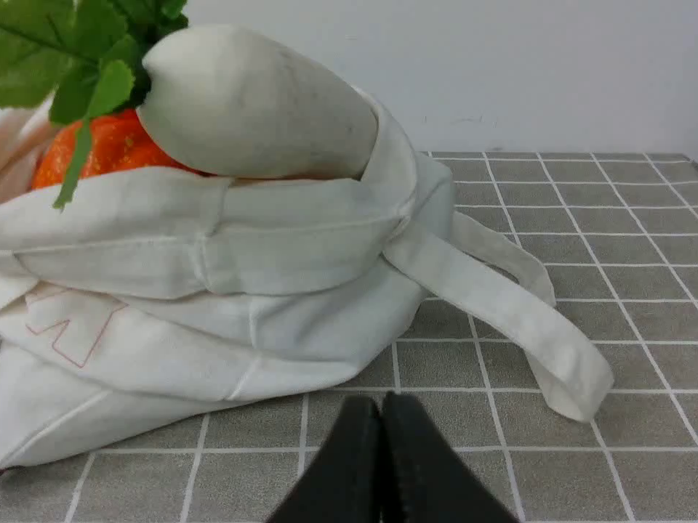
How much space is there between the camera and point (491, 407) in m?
0.34

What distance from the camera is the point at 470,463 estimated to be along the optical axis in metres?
0.09

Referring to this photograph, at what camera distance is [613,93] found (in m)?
0.58

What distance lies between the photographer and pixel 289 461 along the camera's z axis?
307mm
